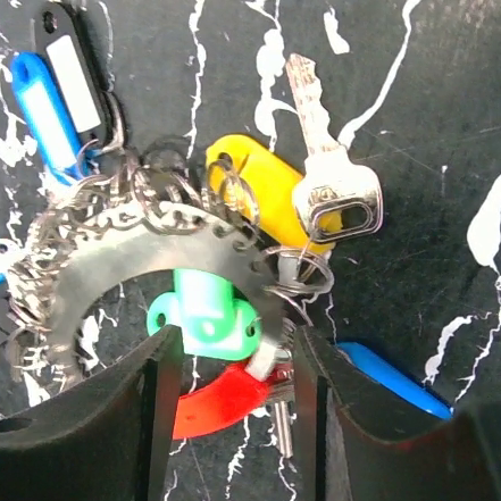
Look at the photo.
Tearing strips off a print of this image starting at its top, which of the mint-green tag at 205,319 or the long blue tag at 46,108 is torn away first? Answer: The long blue tag.
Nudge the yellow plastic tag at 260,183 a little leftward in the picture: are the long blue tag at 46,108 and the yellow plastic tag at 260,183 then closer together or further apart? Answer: Closer together.
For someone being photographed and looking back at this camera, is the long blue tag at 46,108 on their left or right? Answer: Right.
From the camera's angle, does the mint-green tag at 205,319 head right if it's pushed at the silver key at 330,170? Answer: Yes.
